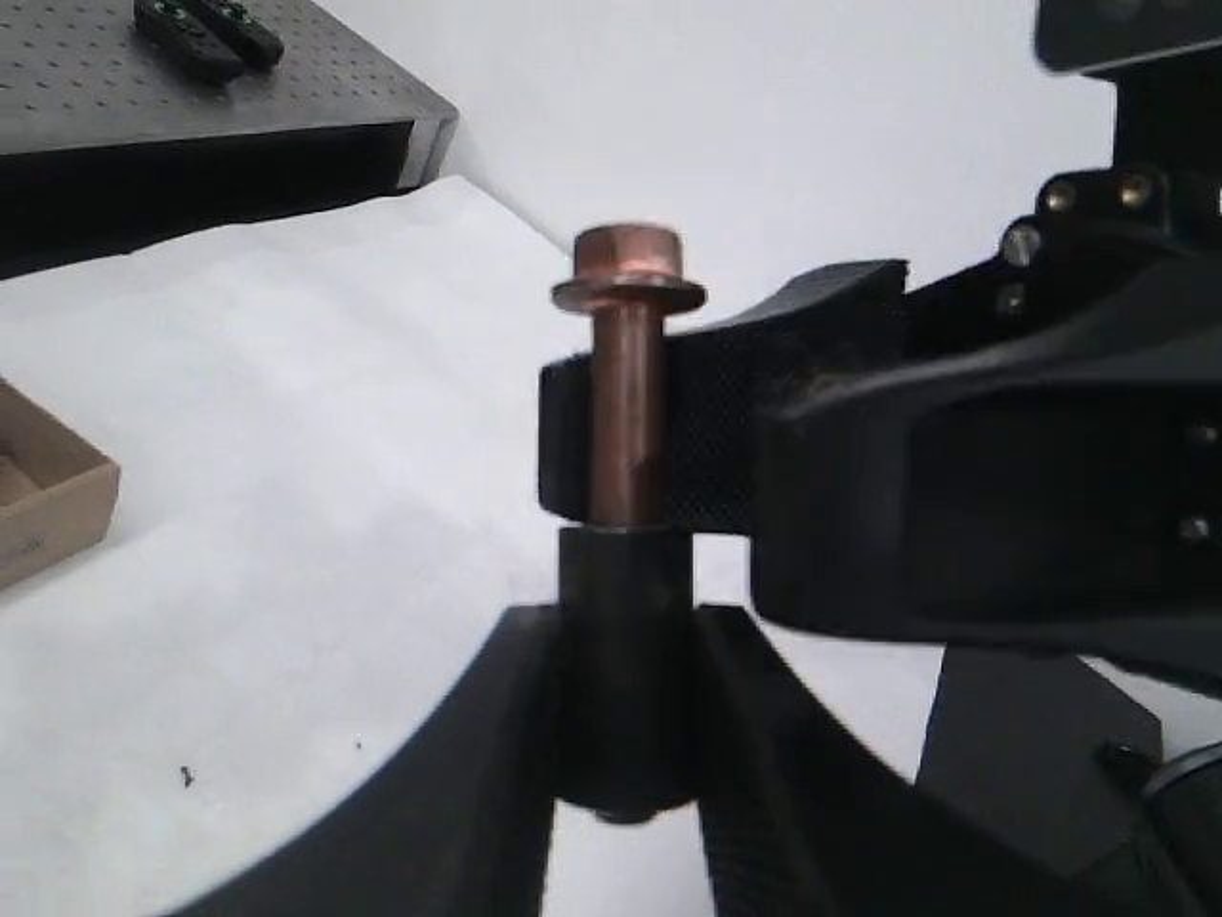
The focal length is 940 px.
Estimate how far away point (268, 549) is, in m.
0.482
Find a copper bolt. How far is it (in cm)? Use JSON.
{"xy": [625, 285], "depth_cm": 10.9}
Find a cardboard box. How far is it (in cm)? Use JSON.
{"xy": [62, 495], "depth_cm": 39.5}
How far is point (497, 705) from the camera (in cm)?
8.8
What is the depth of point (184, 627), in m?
0.429
